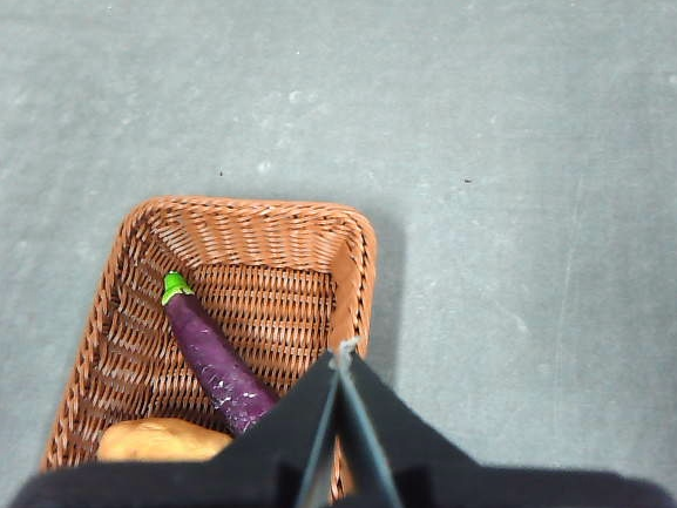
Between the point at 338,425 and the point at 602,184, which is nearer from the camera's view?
the point at 338,425

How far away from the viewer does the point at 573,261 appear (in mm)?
423

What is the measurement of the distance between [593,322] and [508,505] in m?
0.390

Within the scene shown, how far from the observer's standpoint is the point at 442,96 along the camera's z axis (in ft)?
1.654

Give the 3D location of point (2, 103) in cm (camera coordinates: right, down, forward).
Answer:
(-34.1, -15.3, 54.6)

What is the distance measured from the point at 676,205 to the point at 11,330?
21.90 inches

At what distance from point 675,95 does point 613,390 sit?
28.4 cm

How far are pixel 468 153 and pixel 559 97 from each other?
0.104 m

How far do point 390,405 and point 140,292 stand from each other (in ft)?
1.093

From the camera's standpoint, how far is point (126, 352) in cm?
37.7

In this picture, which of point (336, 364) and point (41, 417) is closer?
point (336, 364)

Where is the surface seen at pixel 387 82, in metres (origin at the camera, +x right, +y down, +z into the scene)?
(0.048, -0.167, 0.517)

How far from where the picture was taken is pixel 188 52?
0.556m

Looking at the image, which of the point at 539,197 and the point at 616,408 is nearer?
the point at 616,408

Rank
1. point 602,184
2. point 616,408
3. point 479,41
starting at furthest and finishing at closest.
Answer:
point 479,41 → point 602,184 → point 616,408

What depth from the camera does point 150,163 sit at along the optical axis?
0.498 m

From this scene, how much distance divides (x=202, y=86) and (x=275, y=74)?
74 millimetres

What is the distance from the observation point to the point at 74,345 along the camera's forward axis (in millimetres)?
431

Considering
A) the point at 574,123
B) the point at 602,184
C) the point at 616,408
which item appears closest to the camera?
the point at 616,408

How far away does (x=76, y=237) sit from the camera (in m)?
0.472

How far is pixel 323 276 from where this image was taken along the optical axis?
16.84 inches

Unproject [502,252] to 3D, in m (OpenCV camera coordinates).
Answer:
(0.135, -0.001, 0.432)

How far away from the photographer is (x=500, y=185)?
45.8cm
